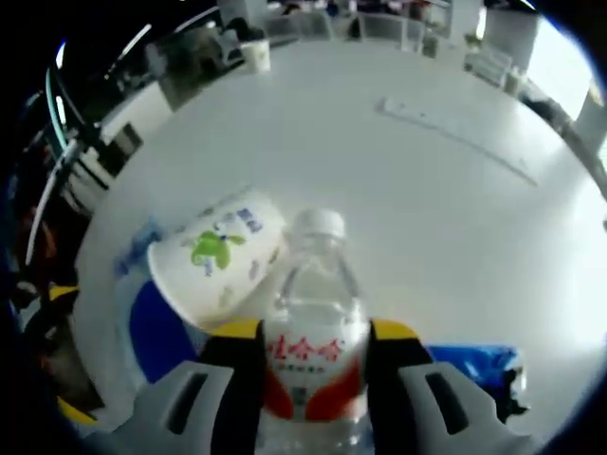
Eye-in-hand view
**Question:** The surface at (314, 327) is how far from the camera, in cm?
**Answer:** 7.9 cm

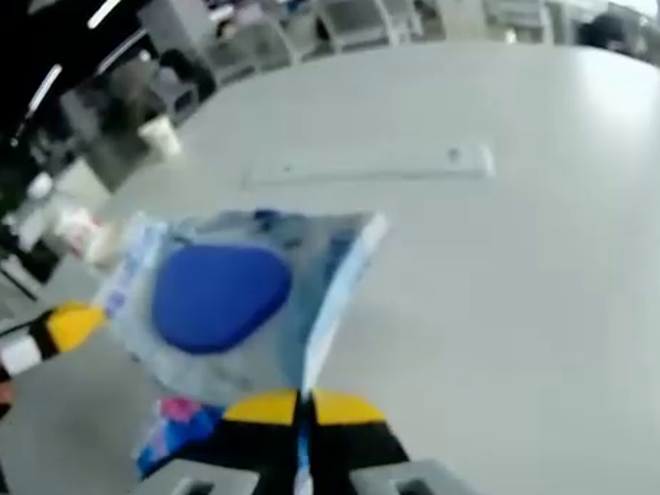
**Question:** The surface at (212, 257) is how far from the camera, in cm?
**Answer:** 19.6 cm

